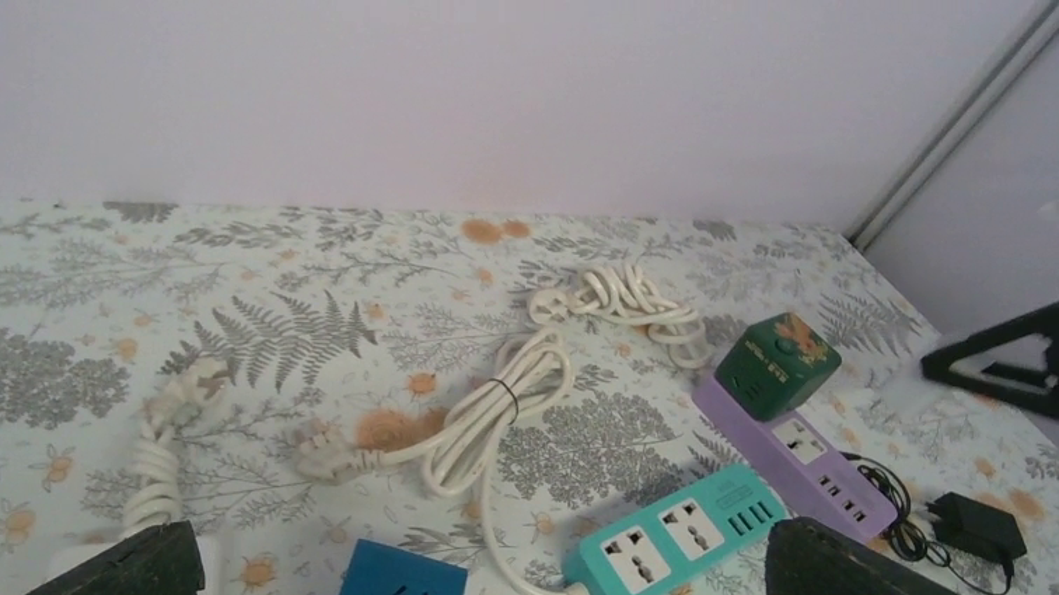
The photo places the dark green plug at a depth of 0.433 metres.
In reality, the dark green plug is 0.076 metres wide.
